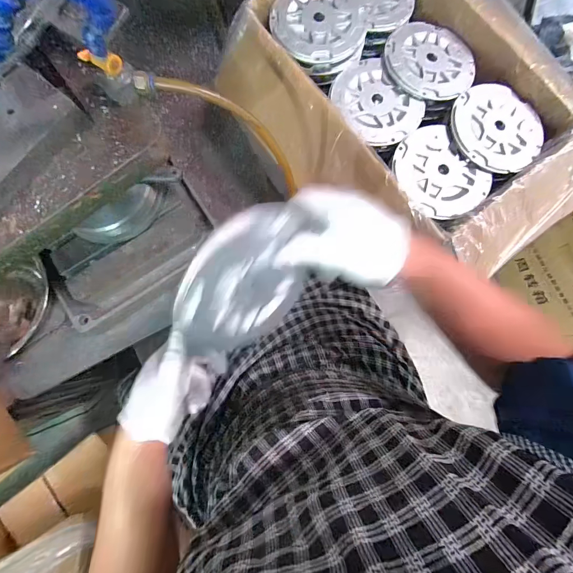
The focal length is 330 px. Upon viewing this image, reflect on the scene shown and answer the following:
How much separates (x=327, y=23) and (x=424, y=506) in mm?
572

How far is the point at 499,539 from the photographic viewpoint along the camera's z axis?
0.16 metres

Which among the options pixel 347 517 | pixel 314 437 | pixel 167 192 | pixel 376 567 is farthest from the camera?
pixel 167 192

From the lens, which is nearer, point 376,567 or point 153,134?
point 376,567

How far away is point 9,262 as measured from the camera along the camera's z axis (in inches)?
13.19

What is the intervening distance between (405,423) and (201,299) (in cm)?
19.1

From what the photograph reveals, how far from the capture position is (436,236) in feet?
1.41

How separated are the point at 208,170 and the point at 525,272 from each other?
3.213 ft

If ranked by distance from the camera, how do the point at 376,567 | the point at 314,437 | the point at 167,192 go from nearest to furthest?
1. the point at 376,567
2. the point at 314,437
3. the point at 167,192

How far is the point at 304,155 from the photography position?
50.3 centimetres

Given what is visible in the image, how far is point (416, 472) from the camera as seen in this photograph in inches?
8.28

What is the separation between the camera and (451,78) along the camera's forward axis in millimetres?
485

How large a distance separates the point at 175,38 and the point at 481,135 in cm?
63.8

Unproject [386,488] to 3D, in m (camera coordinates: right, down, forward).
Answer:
(0.064, 0.129, 0.213)

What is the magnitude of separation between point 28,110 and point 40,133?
0.079ft

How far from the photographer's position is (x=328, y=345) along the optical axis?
54.5cm

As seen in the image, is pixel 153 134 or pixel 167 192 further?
pixel 167 192

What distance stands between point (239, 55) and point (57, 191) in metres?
0.34

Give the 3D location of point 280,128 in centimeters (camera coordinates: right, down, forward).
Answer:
(-0.9, -24.1, 50.8)

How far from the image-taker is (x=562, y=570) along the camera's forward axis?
141mm

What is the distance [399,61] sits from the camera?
0.48 metres

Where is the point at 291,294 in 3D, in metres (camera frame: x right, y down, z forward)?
(0.006, 0.008, 0.343)
